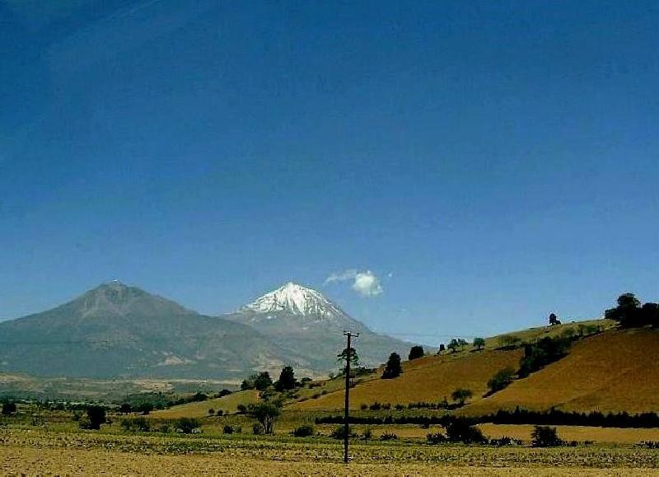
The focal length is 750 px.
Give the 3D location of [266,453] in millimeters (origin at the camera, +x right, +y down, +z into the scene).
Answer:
(-6429, 21934, 77000)

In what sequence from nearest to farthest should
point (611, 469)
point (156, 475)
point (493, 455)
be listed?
point (156, 475) < point (611, 469) < point (493, 455)

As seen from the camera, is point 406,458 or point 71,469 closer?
point 71,469

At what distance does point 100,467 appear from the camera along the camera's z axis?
57375mm

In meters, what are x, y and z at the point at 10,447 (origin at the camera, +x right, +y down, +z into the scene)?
(-31.77, 20.83, 75.12)

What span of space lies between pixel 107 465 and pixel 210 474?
11.0 meters

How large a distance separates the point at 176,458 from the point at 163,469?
1126 cm

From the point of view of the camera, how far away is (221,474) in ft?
179

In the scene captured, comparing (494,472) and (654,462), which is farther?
(654,462)

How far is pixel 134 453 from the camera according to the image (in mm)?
73875

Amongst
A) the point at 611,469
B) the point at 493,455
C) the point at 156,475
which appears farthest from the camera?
the point at 493,455

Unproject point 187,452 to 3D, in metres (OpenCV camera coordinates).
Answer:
(-14.28, 21.53, 75.88)

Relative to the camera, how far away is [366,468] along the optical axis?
6194 centimetres

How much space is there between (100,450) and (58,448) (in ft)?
13.8

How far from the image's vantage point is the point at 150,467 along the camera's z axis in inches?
2302

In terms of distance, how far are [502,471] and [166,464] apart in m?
27.2

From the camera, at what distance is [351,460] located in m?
71.1

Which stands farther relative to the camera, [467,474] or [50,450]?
[50,450]

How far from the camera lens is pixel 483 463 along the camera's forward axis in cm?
6988

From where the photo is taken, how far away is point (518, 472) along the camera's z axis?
60812 millimetres

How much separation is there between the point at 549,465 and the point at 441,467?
37.6ft

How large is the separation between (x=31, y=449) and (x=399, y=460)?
35.9 metres

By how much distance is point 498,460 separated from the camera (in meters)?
73.7
